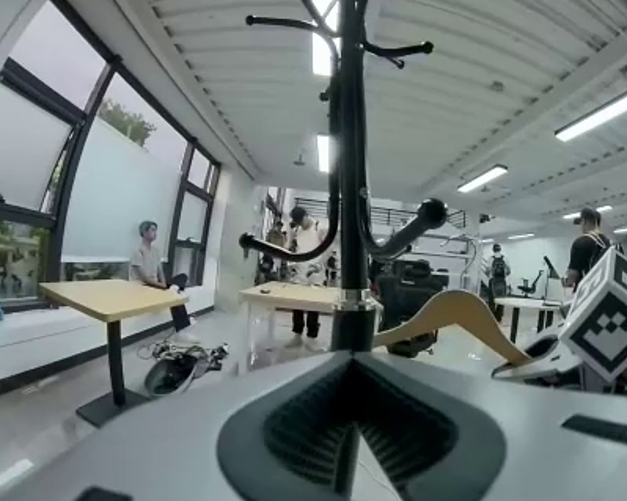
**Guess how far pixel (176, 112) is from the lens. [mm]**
2557

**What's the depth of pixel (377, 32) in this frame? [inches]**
56.8

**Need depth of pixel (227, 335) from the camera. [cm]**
276.3

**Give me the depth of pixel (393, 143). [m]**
3.234

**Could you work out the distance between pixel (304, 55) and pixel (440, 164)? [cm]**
288.9

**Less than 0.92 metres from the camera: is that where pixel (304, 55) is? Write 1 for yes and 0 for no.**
0

